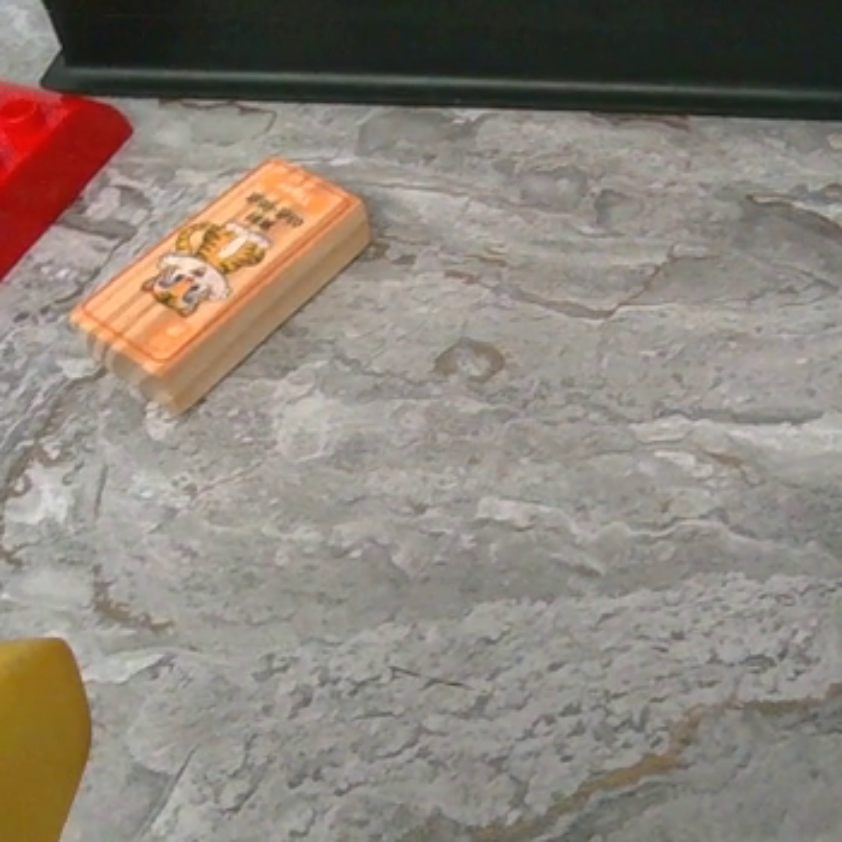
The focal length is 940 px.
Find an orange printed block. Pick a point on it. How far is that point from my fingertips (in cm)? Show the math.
Where the fingertips would meet: pixel (547, 679), depth ≈ 9.3 cm
Orange printed block: pixel (174, 323), depth ≈ 18.8 cm
Ahead = object depth - fingertip depth = 18.8 - 9.3 = 9.5 cm
Right of the fingertips ≈ -7.4 cm
Down from the fingertips ≈ -3.5 cm
Total distance = √(ahead² + right² + down²) = √(9.5² + (-7.4)² + (-3.5)²) = 12.5 cm
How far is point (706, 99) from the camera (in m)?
0.250
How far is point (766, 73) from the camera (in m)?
0.246
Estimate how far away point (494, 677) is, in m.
0.158
